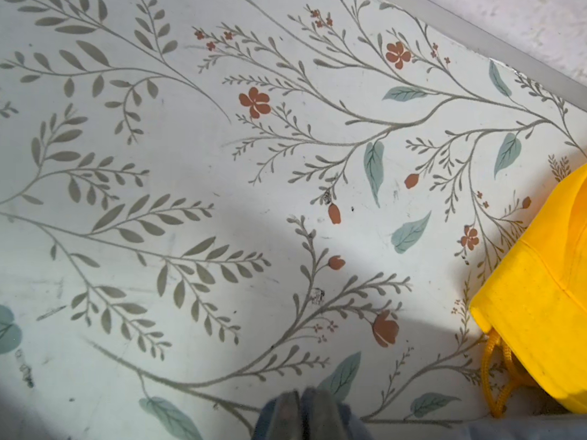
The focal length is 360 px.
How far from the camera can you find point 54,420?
145mm

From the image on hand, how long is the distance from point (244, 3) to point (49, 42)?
8.6 centimetres

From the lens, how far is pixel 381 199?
0.183m

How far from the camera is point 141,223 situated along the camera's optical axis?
0.158 metres

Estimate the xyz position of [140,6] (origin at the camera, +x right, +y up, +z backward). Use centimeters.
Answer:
(-6.9, 9.1, -16.5)

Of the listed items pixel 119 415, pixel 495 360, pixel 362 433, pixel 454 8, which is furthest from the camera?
pixel 454 8

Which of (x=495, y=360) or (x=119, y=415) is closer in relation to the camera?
(x=119, y=415)

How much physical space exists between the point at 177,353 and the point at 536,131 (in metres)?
0.230

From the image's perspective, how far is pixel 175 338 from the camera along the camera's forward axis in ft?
0.514

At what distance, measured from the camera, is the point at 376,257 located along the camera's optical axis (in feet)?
0.592

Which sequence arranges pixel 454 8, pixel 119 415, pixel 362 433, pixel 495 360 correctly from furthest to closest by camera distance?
pixel 454 8 → pixel 495 360 → pixel 362 433 → pixel 119 415

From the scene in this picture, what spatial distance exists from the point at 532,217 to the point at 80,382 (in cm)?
24.0

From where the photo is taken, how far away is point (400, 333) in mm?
180

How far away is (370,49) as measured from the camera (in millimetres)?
190

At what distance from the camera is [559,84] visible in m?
0.230

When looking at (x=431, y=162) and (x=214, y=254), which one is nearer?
(x=214, y=254)

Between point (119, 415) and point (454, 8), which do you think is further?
point (454, 8)

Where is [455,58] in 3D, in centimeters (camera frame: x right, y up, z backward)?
(9.5, 8.9, -20.1)

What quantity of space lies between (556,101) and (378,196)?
14.3 cm

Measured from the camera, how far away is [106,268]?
0.153m

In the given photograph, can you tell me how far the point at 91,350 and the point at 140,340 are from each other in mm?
17

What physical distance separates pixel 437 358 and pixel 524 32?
0.712 ft

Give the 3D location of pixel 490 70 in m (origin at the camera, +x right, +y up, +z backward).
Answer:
(0.119, 0.085, -0.207)
